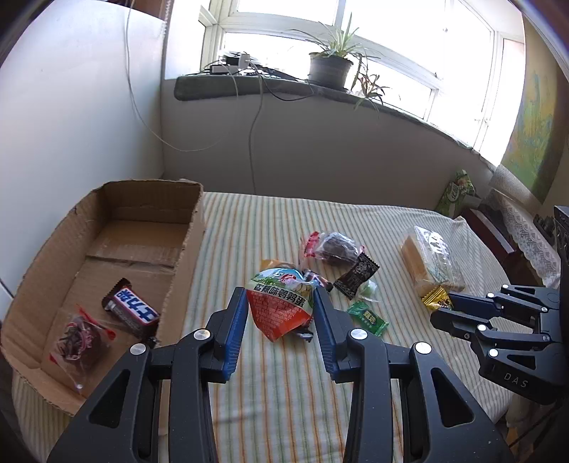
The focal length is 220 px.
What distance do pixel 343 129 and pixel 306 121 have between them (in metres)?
0.121

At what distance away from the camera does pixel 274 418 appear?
12.4 centimetres

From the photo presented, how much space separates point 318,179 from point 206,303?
1.976 feet

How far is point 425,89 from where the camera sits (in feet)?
3.619

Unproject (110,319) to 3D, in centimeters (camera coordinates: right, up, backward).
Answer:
(-16.2, -7.9, -15.2)

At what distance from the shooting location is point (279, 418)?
0.125 m

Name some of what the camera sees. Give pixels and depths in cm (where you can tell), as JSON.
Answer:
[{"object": "open cardboard box", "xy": [185, 228]}, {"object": "chocolate bar", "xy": [132, 313], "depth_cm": 14.6}, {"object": "black candy", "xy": [355, 279], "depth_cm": 23.0}]

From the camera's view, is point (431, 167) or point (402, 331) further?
point (431, 167)

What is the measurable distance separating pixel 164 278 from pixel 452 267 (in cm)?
35.9

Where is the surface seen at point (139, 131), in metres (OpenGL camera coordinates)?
(-0.354, 0.265, -0.423)

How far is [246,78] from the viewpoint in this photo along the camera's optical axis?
484 millimetres

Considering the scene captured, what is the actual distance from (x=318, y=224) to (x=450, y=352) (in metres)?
0.256

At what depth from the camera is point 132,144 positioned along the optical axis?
40.2cm

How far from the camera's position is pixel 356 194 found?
0.759 m

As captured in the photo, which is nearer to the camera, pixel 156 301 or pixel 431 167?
pixel 156 301

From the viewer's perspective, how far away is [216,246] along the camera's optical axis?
0.256 meters

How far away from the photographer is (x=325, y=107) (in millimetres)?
555

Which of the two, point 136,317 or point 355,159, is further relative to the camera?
point 355,159
